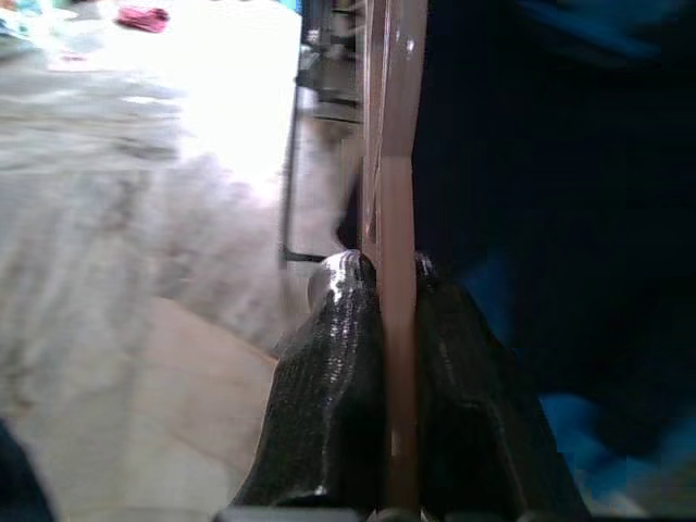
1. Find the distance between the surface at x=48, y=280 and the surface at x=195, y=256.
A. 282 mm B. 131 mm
A
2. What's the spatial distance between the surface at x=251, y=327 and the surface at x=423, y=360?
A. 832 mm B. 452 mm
A
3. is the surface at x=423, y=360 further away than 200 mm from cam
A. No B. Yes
A
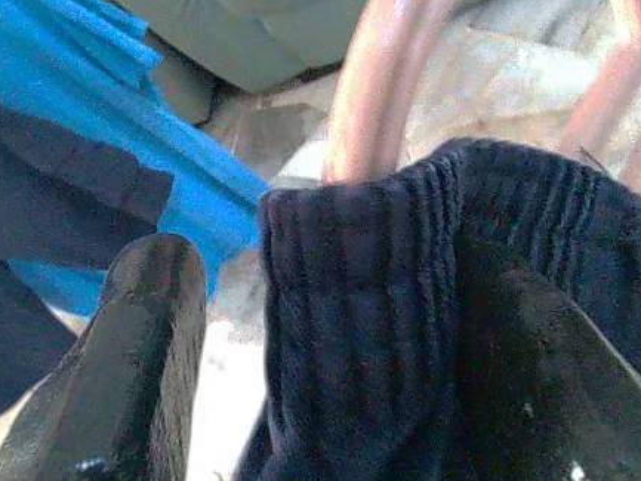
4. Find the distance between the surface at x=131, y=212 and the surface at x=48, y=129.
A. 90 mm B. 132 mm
B
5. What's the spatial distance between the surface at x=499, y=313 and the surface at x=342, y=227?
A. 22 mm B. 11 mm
A
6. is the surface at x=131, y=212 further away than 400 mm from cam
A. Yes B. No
A
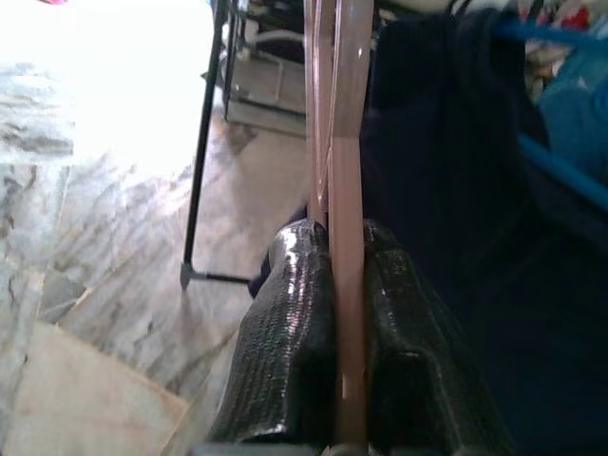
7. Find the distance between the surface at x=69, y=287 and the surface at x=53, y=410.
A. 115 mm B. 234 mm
B
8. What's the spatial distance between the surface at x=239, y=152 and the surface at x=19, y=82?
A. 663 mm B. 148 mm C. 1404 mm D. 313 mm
A
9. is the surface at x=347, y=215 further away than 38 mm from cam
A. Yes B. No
A
